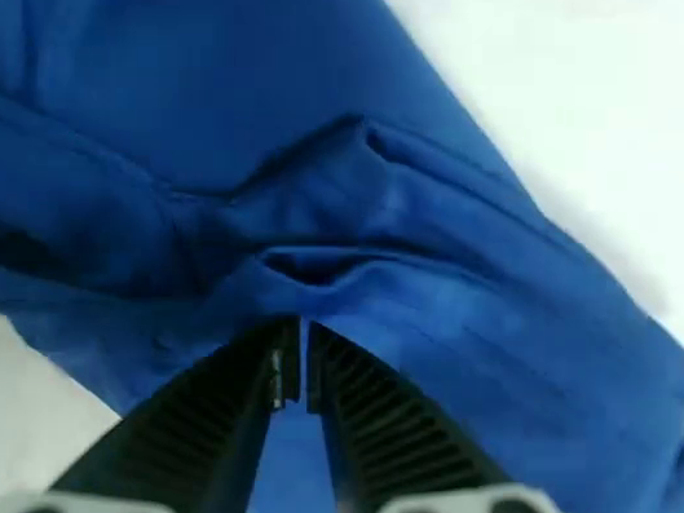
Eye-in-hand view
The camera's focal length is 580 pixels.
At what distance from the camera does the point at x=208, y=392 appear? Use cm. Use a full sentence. From the lens, the point at x=208, y=392 is about 10.4 centimetres away.
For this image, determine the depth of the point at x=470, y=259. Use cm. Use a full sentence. The camera is separated from the point at x=470, y=259 by 13.6 centimetres.
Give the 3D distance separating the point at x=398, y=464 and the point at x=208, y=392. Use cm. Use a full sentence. The real-world distance between the point at x=398, y=464 and the point at x=208, y=392 is approximately 3.7 centimetres.
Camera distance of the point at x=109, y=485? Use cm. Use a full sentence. Along the camera's viewing axis, the point at x=109, y=485 is 8.1 centimetres out.
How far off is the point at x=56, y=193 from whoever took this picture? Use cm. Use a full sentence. Looking through the camera, the point at x=56, y=193 is about 13.2 centimetres away.
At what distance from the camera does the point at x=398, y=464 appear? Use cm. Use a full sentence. Looking through the camera, the point at x=398, y=464 is about 8.7 centimetres away.
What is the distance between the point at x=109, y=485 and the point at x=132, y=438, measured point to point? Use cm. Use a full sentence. From the point at x=109, y=485 to the point at x=132, y=438 it is 1.0 centimetres.
